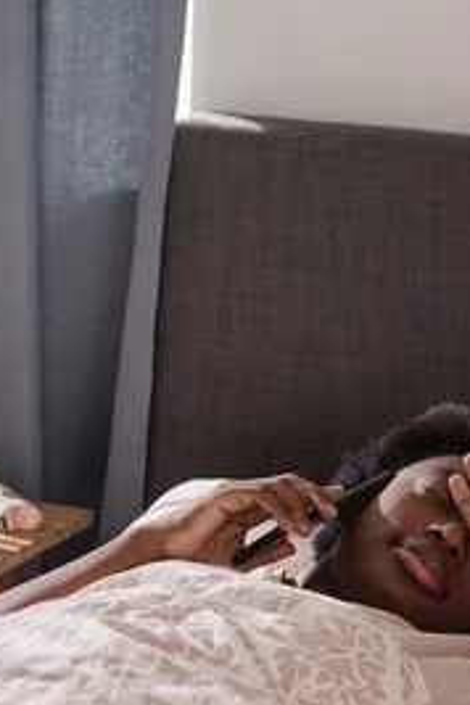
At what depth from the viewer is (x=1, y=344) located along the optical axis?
9.18 feet

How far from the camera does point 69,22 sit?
278 cm

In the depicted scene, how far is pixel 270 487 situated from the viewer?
7.43 ft

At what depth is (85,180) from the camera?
2815 mm

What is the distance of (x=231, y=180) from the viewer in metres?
2.66

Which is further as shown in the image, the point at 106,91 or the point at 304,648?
the point at 106,91

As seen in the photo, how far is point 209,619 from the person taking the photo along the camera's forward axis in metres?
1.87

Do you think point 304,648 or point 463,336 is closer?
point 304,648

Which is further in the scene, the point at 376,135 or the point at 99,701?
the point at 376,135

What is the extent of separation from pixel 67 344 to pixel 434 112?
1.82 ft

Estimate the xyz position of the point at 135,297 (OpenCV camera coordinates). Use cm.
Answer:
(-12, -7, 272)

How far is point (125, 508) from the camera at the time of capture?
2786 mm

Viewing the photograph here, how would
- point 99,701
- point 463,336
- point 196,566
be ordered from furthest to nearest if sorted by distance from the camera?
point 463,336
point 196,566
point 99,701

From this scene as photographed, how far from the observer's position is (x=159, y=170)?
106 inches

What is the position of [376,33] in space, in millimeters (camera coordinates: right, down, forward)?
(175, -396, 2746)

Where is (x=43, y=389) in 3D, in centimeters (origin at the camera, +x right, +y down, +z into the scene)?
(-25, 5, 286)

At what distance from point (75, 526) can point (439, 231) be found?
0.57 meters

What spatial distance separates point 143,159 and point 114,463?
1.25 ft

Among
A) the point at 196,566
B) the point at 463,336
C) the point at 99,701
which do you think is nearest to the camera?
the point at 99,701

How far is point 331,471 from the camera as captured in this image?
2.62 m

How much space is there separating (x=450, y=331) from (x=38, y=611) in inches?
30.9

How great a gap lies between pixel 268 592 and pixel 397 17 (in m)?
1.03

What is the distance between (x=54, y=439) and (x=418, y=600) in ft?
2.86
